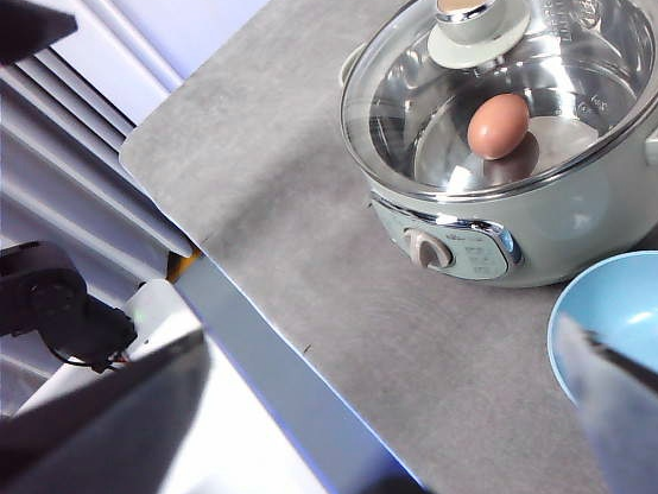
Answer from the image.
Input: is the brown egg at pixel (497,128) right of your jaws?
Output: yes
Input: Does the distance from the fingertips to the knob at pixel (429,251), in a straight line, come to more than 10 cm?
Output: yes
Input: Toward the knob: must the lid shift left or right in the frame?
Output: left
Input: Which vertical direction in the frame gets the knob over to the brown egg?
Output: up
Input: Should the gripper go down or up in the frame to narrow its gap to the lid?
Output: up
